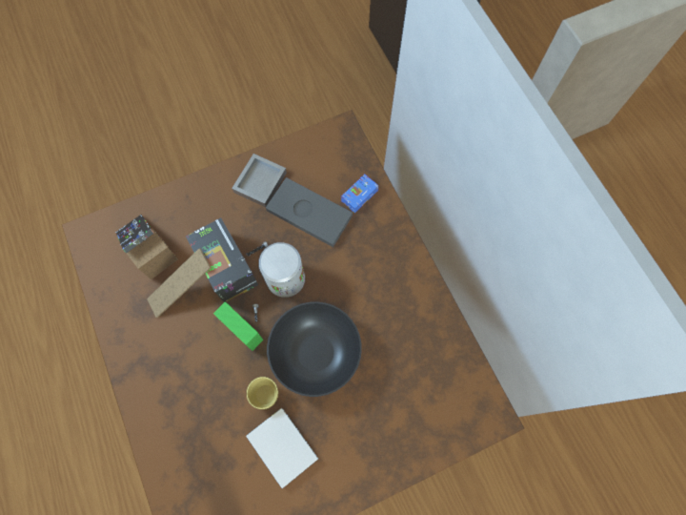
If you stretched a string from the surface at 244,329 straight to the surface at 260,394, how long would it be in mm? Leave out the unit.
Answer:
127
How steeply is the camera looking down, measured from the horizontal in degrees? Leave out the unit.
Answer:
71
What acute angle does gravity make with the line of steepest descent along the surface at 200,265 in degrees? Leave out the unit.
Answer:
57
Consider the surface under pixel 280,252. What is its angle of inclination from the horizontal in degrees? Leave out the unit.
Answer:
0
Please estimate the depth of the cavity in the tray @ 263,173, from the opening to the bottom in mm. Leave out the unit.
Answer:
13
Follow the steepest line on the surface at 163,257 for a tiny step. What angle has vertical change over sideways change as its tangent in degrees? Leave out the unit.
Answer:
89
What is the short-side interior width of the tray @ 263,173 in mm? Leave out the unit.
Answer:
61
